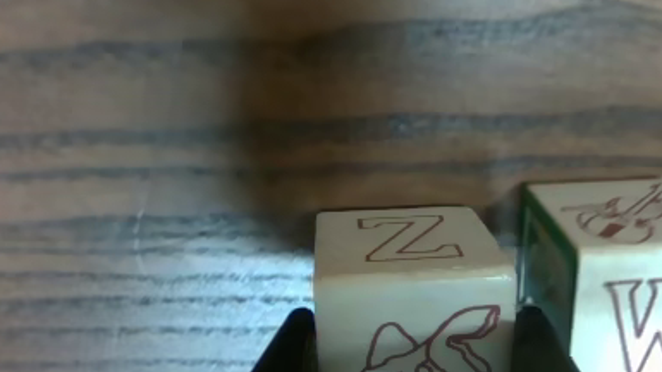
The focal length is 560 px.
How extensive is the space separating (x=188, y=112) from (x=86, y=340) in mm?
53

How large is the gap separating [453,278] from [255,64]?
0.05 metres

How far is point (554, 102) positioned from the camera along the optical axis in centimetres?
10.2

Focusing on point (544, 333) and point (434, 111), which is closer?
point (544, 333)

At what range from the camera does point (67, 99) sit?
0.10m

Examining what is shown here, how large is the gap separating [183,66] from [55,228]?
41 mm

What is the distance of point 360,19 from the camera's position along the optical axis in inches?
3.85

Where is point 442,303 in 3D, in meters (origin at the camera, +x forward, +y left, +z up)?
(0.081, -0.016, -0.017)

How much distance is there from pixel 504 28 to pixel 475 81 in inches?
0.44

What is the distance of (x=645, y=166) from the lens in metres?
0.11

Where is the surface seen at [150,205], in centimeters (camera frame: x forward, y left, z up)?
(11.2, 3.4, -0.3)

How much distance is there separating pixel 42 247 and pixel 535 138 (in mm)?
97

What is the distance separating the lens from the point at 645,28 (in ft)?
0.32

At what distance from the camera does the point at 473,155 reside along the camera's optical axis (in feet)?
0.35

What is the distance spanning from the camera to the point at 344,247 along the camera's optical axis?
0.09m

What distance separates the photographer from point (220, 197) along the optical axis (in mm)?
111

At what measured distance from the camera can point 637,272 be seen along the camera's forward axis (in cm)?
8.0

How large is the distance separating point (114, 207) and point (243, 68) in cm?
3.7

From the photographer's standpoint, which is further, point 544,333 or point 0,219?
point 0,219

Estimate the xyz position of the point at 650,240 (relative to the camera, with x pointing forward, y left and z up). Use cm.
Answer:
(8.1, -4.9, -0.9)

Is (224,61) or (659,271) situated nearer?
(659,271)
